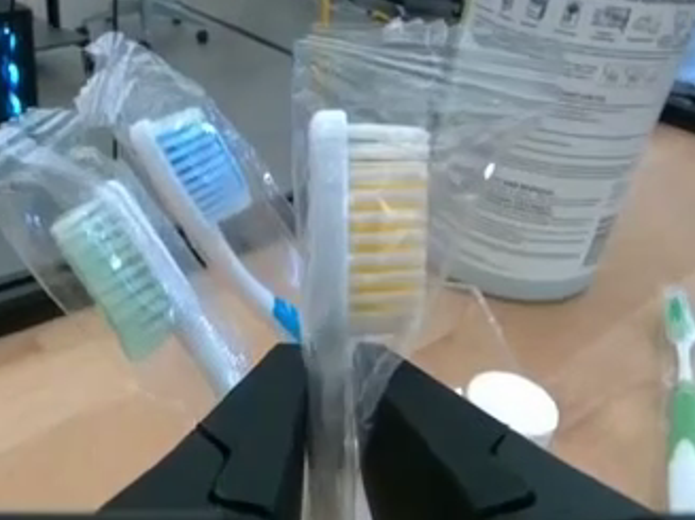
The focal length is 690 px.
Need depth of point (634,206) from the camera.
around 521 mm
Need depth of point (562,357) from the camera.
around 355 mm
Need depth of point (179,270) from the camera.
around 126 mm
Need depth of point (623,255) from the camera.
around 455 mm
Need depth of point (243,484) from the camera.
around 63 mm
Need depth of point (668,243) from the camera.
around 479 mm
